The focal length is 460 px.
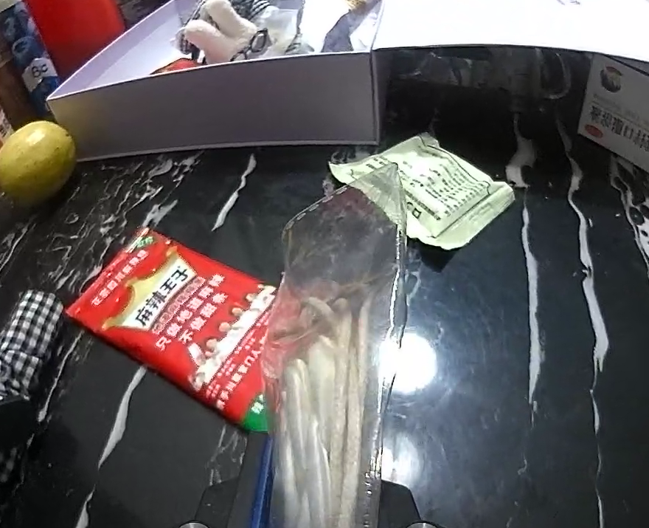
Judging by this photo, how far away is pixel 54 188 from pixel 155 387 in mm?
176

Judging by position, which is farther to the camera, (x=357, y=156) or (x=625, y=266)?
(x=357, y=156)

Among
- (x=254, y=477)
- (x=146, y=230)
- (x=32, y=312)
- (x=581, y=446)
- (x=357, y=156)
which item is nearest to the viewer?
(x=254, y=477)

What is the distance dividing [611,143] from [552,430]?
193mm

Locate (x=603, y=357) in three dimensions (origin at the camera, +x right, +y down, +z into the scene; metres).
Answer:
(0.110, 0.033, 0.151)

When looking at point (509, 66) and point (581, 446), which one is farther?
point (509, 66)

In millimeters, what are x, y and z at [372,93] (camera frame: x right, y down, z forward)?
(26, -92, 231)

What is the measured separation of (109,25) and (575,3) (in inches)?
14.67

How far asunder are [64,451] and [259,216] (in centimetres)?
14.3

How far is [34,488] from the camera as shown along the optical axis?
5.45 inches

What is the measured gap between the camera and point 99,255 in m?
0.225

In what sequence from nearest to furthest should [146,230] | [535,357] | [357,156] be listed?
[535,357] → [146,230] → [357,156]

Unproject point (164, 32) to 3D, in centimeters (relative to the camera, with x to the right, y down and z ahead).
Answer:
(-15.5, -23.6, 39.2)

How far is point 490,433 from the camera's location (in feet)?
0.456

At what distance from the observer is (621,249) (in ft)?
0.611

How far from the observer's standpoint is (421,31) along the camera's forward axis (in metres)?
0.217

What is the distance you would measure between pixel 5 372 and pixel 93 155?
19.0 centimetres

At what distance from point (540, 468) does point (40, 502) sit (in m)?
0.187

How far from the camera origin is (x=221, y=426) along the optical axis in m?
0.152

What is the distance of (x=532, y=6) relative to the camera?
235 millimetres

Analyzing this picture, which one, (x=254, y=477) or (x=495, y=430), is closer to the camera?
(x=254, y=477)

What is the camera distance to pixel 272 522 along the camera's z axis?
8.6 cm

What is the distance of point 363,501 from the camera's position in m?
0.077
